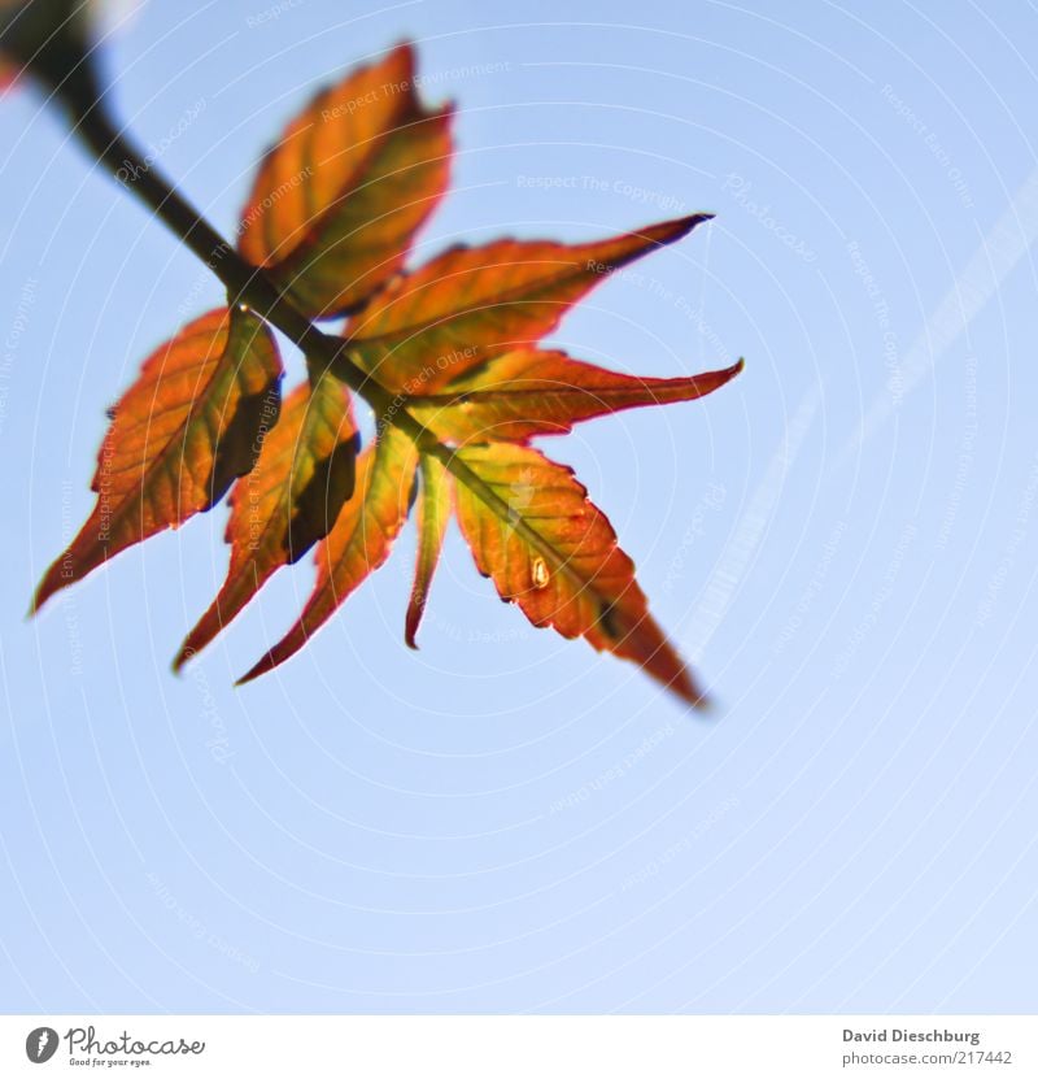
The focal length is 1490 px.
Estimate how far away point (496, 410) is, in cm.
18.9
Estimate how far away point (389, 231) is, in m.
0.176
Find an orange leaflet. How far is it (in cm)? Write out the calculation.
Position in the image: (485, 303)
Edges: (356, 355), (709, 214)
Size in pixels = √((709 − 356)² + (355 − 214)²) = 380 px
Actual size ≈ 4.7 cm
Distance = focal length × actual size ÷ size in pixels = 1490 × 4.7 ÷ 380 = 18.4 cm
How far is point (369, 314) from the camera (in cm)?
18.1
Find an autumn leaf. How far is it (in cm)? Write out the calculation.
Position in the image: (405, 373)
Edges: (94, 139), (701, 695)
Size in pixels = √((701 − 94)² + (695 − 139)²) = 823 px
Actual size ≈ 10.1 cm
Distance = focal length × actual size ÷ size in pixels = 1490 × 10.1 ÷ 823 = 18.3 cm
